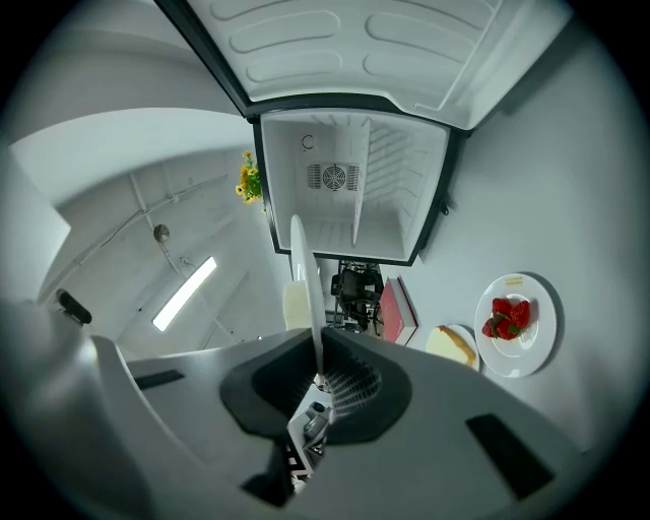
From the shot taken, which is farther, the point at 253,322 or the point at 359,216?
the point at 253,322

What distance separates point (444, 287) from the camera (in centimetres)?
33.3

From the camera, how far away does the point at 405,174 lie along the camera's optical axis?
460 millimetres

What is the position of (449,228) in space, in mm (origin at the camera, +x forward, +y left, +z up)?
(325, -321, 72)

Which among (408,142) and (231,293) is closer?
(408,142)

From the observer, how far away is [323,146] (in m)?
0.459

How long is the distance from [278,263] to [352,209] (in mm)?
3208

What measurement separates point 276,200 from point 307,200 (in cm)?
20.6

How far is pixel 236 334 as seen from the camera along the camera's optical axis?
329.1 cm

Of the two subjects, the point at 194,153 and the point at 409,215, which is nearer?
the point at 409,215

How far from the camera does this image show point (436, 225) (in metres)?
0.384

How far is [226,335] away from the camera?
2.929 meters

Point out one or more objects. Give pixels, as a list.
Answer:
- plate (306, 279)

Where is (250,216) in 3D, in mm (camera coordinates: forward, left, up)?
(2912, 1499, 803)

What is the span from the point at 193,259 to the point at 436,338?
2.953 meters

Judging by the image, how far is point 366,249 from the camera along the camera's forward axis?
0.483 meters

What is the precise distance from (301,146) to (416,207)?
43.0 centimetres

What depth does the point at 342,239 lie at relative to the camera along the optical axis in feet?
1.729
